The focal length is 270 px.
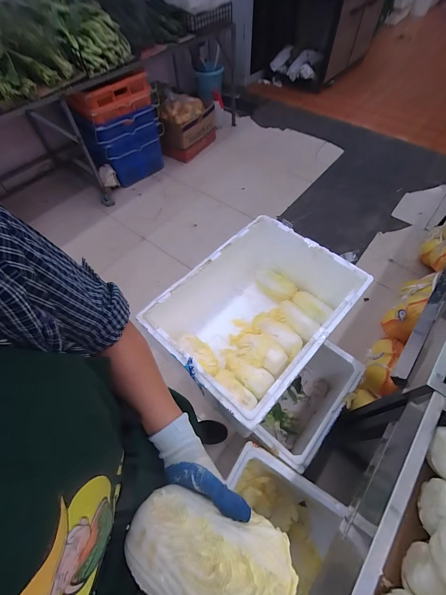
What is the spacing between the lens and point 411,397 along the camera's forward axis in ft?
1.973

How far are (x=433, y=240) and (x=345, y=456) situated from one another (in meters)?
1.305

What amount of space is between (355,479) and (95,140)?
2099mm

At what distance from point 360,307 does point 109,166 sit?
178.5 cm

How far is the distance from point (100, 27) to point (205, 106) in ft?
3.360

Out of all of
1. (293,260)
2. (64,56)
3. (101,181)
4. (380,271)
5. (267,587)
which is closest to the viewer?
(267,587)

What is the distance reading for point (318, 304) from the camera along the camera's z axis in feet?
3.276

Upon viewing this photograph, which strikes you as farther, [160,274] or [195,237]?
[195,237]

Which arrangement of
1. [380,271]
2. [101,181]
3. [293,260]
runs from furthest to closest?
[101,181]
[380,271]
[293,260]

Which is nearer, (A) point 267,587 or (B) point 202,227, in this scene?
(A) point 267,587

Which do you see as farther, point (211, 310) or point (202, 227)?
point (202, 227)

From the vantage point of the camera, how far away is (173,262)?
1625mm

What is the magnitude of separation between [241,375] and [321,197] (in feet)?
5.157

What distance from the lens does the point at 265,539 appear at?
253 millimetres

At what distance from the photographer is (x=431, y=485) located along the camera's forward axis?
46.3 cm

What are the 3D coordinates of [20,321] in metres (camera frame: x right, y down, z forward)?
(-0.130, 0.015, 0.171)

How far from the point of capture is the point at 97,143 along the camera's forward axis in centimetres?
159.9

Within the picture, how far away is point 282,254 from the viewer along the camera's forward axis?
3.292 feet

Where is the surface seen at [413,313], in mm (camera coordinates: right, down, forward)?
(713, 60, 998)

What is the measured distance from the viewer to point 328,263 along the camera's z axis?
90.3 cm

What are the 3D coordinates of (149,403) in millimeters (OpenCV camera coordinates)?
(-96, 137, 346)

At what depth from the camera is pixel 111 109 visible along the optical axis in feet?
4.986

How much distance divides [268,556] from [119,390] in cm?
23.3
